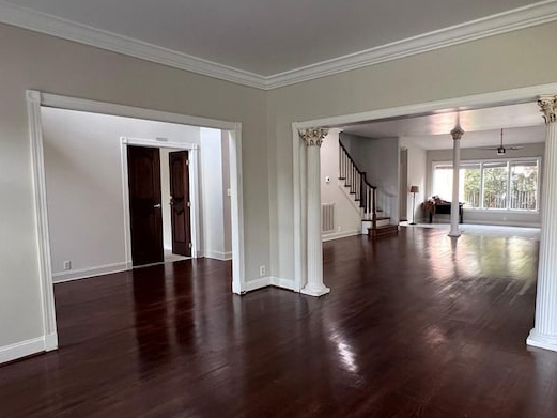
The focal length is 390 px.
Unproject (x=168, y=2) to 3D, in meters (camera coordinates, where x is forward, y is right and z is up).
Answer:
(2.96, -0.81, 1.52)

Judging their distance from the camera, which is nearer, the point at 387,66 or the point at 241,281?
the point at 387,66

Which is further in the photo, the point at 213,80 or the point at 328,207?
the point at 328,207

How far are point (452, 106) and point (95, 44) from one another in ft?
10.6

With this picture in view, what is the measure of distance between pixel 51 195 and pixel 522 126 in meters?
10.2

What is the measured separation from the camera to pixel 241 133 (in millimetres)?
4834

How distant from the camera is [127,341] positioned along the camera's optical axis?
357 cm

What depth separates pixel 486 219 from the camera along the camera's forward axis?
1280 centimetres

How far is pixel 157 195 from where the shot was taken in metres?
7.25

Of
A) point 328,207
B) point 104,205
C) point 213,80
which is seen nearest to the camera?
point 213,80

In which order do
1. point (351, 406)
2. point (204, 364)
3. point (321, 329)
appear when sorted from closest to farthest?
point (351, 406), point (204, 364), point (321, 329)

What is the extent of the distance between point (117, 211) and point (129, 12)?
3938 millimetres

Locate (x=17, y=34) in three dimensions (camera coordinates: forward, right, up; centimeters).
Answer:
(318, -201, 135)

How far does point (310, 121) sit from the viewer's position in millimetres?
4628

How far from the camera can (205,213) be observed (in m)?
7.62

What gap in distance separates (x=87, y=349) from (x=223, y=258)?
12.8 feet

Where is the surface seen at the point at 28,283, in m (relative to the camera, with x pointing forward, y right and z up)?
(3.31, -2.04, -0.62)

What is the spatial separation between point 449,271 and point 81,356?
5017mm

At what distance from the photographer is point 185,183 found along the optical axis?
764cm

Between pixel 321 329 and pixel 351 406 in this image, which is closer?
pixel 351 406

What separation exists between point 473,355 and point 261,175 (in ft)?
10.4

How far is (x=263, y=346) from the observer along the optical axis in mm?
3339

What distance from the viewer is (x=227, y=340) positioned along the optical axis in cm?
350
